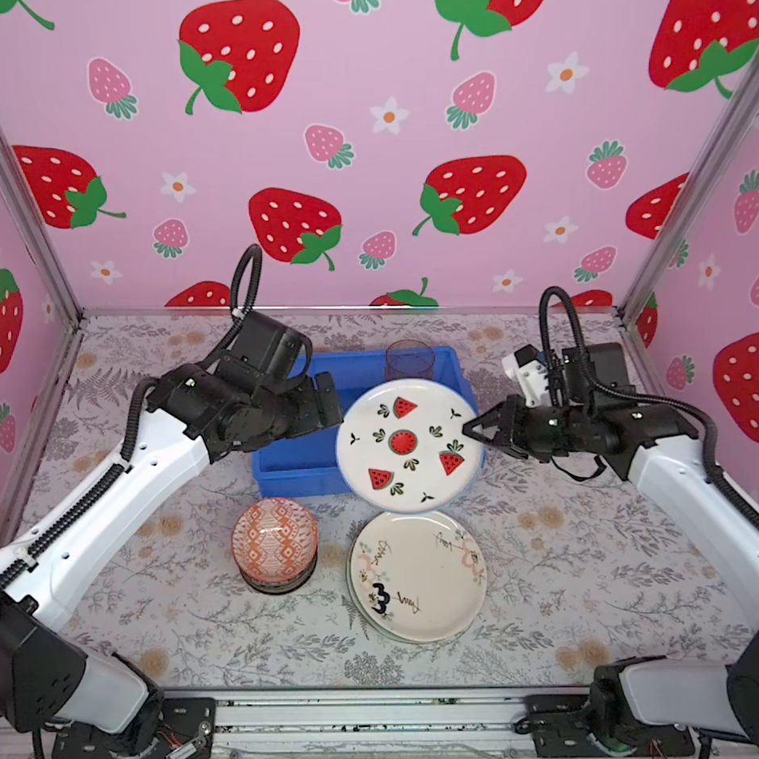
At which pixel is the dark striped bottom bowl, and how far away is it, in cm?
(269, 587), 79.2 cm
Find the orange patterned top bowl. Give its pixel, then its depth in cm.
(275, 539), 84.7 cm
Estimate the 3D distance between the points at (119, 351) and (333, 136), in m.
0.59
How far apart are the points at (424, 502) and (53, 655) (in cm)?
48.3
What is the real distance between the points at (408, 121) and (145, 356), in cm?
65.5
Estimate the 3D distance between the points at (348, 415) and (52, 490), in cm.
52.6
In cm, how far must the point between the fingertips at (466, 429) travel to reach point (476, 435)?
2.9
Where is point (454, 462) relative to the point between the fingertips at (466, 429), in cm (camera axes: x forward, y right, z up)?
-2.1, -2.2, -4.2
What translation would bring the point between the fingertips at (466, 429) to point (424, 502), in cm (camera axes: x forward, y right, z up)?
-4.4, -6.6, -9.2
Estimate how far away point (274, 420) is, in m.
0.63
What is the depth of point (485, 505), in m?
0.96
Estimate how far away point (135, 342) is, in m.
1.20
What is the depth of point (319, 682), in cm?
79.6
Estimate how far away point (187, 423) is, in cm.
50.1
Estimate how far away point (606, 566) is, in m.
0.90
